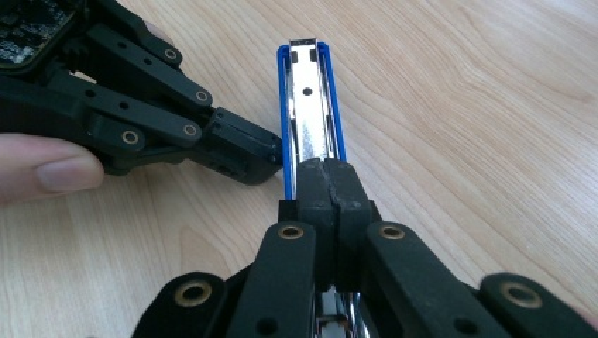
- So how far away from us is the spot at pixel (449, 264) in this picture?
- Roughly 13.4 centimeters.
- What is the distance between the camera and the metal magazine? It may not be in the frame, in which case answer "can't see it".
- Roughly 11.3 centimeters.
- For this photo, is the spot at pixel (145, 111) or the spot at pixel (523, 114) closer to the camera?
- The spot at pixel (145, 111).
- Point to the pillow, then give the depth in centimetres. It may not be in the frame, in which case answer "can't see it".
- can't see it
